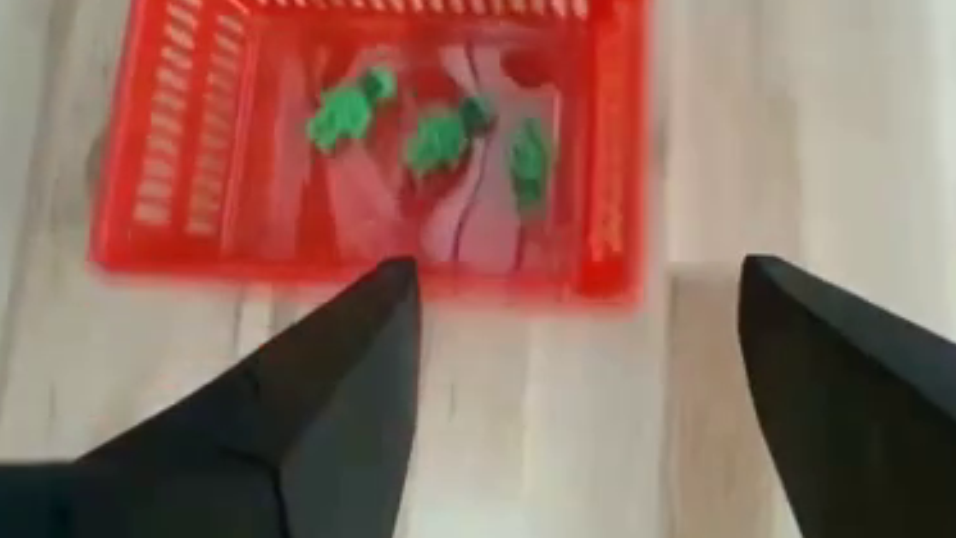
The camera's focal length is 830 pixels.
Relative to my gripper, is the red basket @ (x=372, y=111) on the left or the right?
left
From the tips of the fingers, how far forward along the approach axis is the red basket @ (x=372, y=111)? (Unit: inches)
7.0 in
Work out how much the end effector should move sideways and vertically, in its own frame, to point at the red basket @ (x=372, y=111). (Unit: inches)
2.4 in to the left / 1.3 in down
